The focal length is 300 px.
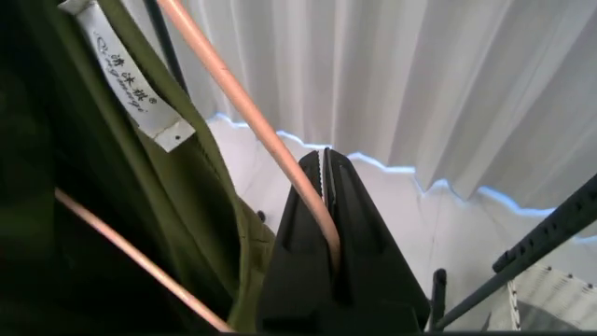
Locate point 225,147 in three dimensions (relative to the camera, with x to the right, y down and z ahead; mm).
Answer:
(-363, -105, 1550)

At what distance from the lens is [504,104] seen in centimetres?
96.4

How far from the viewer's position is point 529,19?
2.565 feet

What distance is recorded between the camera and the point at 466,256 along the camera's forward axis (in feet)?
3.693

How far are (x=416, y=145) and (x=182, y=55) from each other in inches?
44.55

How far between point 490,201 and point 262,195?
3.244 feet

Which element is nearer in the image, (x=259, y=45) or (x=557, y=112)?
(x=557, y=112)

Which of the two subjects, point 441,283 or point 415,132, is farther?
point 415,132

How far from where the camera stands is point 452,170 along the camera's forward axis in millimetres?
1250

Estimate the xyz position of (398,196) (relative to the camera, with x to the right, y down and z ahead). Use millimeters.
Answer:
(448, 122, 1322)

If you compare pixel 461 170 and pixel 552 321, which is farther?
pixel 461 170

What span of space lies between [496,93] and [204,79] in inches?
49.38

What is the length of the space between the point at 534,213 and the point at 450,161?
1.416 ft

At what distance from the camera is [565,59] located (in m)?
0.814

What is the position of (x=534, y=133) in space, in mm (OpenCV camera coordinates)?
(803, -119, 1005)

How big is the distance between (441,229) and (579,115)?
57.6 centimetres

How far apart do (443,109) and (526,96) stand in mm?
243

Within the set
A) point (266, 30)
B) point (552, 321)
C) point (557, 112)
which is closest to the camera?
point (552, 321)

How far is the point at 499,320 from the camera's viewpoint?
0.624m

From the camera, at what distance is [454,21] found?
2.824 feet

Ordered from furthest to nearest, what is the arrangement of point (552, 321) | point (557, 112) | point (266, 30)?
point (266, 30), point (557, 112), point (552, 321)

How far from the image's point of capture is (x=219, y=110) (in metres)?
1.693

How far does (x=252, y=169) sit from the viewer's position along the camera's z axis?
1461 mm
